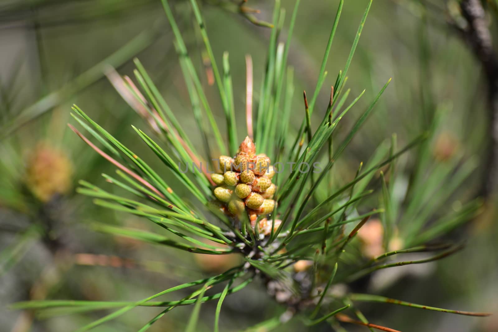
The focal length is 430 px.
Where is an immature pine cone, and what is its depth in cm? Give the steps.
Location: (246, 183)
Edge pixels: (239, 146), (262, 233)
Apparent size = √((262 − 239)² + (233 − 146)²) = 90 px
True size ≈ 2.9 cm
Distance from the camera = focal length × true size / apparent size = 430 × 2.9 / 90 = 13.9 cm
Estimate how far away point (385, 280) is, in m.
0.192
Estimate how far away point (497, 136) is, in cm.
19.2
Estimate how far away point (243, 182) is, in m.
0.140
